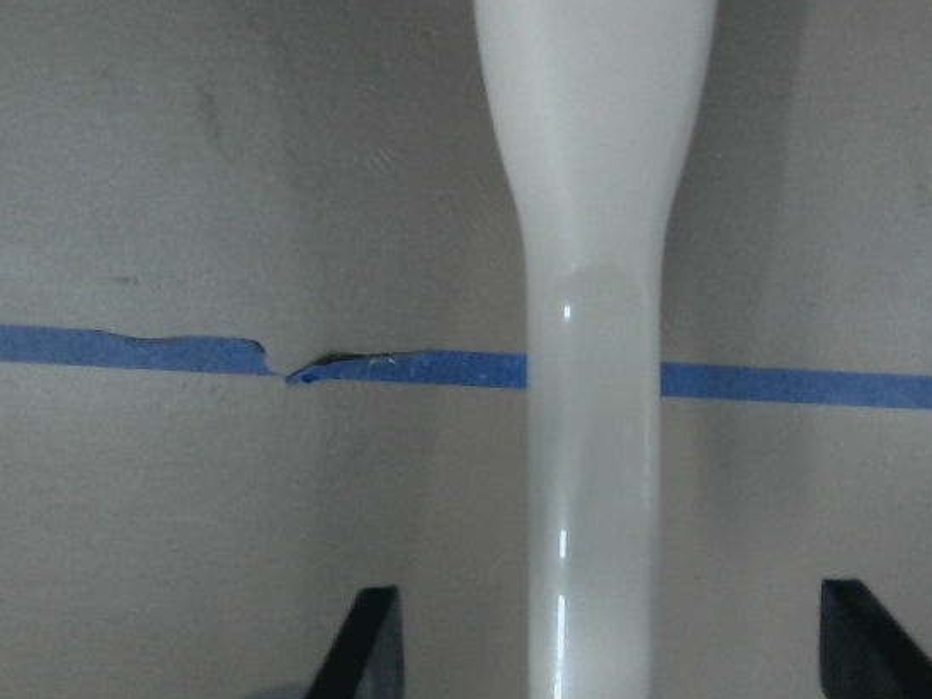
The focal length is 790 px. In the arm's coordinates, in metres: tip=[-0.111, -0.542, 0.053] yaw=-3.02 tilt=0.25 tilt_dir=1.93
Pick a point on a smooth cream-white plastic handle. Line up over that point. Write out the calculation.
Smooth cream-white plastic handle: pixel (596, 4)
Going straight down, the gripper lands at: (606, 610)
Offset right in the picture ~ -0.001 m
Offset up in the picture ~ 0.114 m
Picture right, in the arm's axes = (cos(yaw), sin(yaw)) = (cos(-3.02), sin(-3.02)) = (-0.993, -0.121)
Picture up, in the arm's axes = (-sin(yaw), cos(yaw)) = (0.121, -0.993)
Move = offset right * picture right + offset up * picture up = -0.001 * (-0.993, -0.121) + 0.114 * (0.121, -0.993) = (0.015, -0.113) m
Goal = tip + move = (-0.111, -0.542) + (0.015, -0.113) = (-0.096, -0.655) m
Distance to move = sqrt(0.015**2 + (-0.113)**2) = 0.114 m
Lined up before moving (within 0.02 m)? 0.114 >= 0.02, so no
